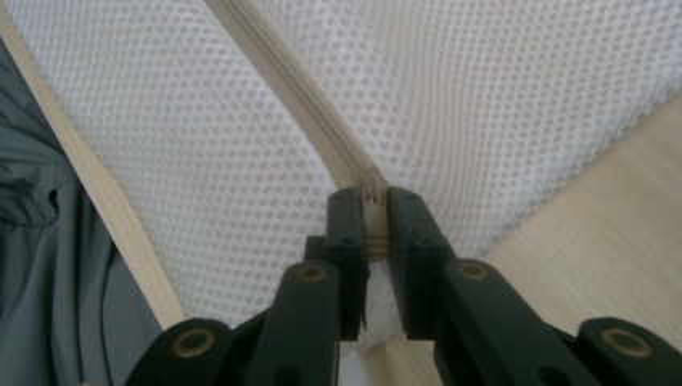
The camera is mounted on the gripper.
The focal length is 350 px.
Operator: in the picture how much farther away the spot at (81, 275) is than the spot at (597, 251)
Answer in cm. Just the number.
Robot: 10.1
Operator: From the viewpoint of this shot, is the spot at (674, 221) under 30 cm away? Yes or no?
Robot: Yes.
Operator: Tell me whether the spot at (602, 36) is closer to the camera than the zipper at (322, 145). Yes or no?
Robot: No.
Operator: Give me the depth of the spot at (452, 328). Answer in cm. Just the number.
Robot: 6.6
